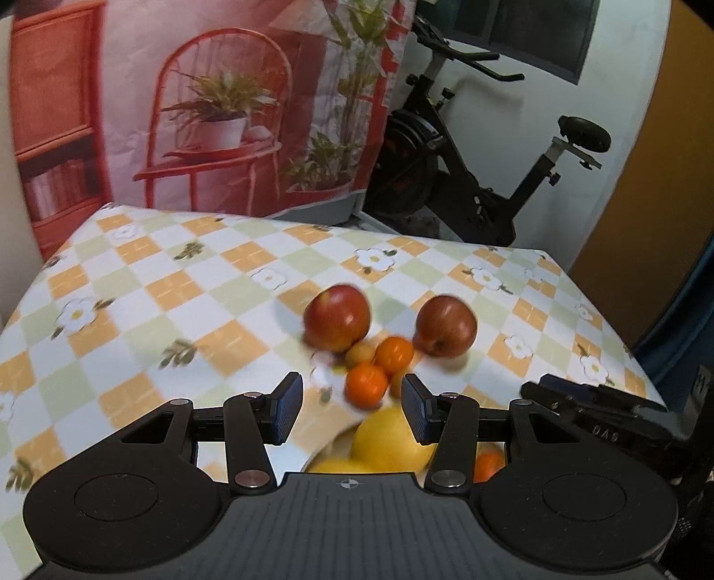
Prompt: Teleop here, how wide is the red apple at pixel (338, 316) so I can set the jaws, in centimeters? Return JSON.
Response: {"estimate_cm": 6.9}

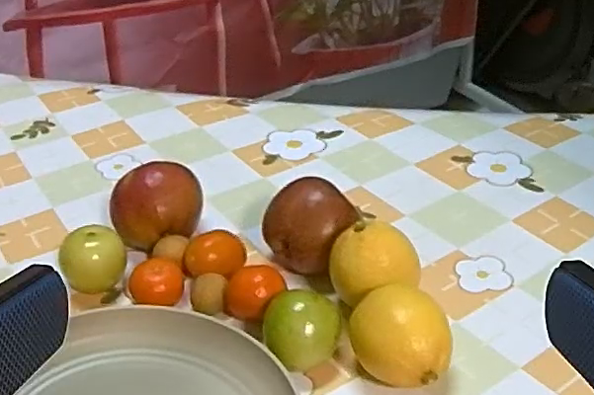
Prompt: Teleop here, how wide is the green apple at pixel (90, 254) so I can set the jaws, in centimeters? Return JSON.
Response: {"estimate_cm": 5.0}

